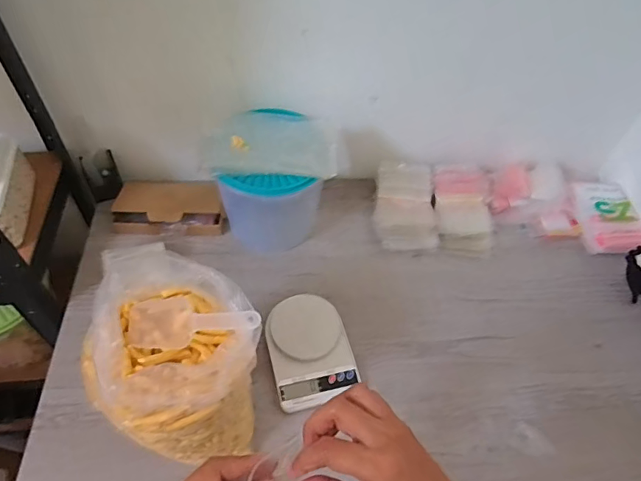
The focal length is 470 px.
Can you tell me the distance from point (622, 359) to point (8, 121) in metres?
1.149

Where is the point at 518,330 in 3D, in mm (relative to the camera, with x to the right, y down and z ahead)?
(363, 164, 860)

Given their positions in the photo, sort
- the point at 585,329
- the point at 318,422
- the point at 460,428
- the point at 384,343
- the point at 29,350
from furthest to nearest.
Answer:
the point at 29,350
the point at 585,329
the point at 384,343
the point at 460,428
the point at 318,422

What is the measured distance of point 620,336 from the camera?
86.2 centimetres

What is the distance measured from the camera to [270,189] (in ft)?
2.496

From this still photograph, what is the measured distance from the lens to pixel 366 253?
900mm

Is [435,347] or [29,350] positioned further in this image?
[29,350]

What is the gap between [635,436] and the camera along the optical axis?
2.382 ft

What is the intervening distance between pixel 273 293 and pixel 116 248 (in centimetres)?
29.5

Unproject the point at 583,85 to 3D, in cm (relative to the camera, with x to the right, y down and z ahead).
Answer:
(51.7, -30.4, 92.2)

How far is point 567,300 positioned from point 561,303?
1.5 cm

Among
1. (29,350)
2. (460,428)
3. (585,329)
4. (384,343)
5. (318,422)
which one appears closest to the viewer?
(318,422)

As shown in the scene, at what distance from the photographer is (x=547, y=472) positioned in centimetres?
68.5

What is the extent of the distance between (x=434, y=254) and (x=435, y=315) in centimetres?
12.7

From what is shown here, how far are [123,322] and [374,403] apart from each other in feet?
1.065

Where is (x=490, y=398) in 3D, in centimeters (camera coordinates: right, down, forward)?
(27.4, 25.3, 75.5)

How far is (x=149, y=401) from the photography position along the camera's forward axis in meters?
0.449

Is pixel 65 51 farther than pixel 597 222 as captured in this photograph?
No

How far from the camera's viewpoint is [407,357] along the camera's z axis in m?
0.776

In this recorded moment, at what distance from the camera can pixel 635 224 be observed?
94.4 centimetres

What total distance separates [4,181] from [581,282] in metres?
1.019

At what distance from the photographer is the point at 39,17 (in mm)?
710
